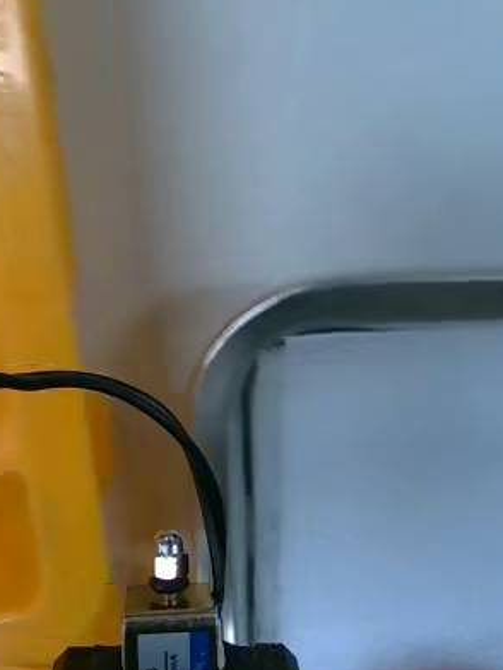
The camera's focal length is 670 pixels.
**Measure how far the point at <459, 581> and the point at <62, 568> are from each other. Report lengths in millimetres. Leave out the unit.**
137

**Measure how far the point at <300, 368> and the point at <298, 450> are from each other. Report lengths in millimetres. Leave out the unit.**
27

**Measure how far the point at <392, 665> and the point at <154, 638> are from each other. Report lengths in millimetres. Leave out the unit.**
179

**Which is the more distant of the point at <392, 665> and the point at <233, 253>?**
point at <392, 665>

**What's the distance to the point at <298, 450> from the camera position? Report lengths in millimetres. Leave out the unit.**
215

